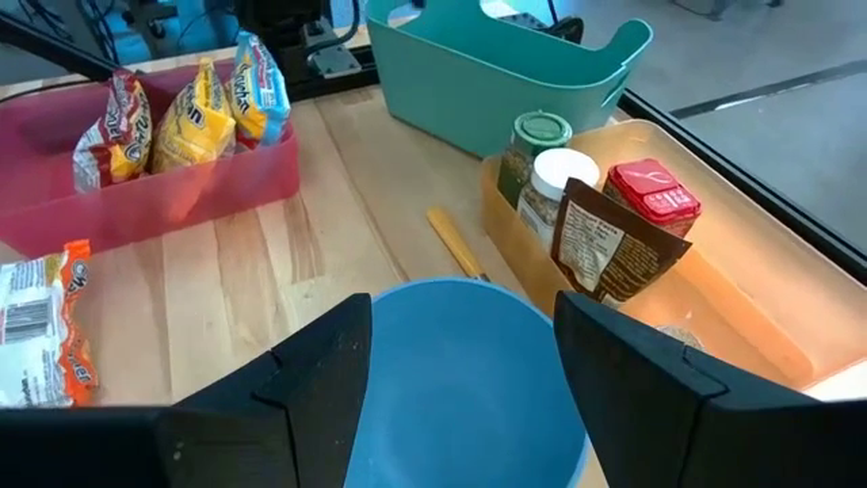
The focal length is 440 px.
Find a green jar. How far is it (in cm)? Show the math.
Position in the image: (543, 129)
Edge pixels: (497, 185), (554, 115)
Span in pixels = √((554 - 497)² + (185 - 115)²) = 90 px
Actual span ≈ 7.2 cm
Depth = focal length × actual span / span in pixels = 440 × 7.2 / 90 = 35.2 cm
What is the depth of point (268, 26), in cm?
49.2
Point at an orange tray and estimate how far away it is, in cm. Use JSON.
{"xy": [694, 300], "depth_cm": 36.4}
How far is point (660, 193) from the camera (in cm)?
32.8
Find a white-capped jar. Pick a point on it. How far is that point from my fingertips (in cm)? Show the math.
Where the fingertips would meet: at (474, 315), depth ≈ 10.9 cm
White-capped jar: at (561, 163), depth ≈ 31.1 cm
Forward = object depth - fingertip depth = 31.1 - 10.9 = 20.2 cm
Right of the fingertips ≈ 8.1 cm
Down from the fingertips ≈ -7.3 cm
Total distance = √(forward² + right² + down²) = √(20.2² + 8.1² + (-7.3)²) = 23.0 cm
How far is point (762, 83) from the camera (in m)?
2.30
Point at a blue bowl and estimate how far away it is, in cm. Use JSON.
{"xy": [470, 422], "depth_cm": 28.5}
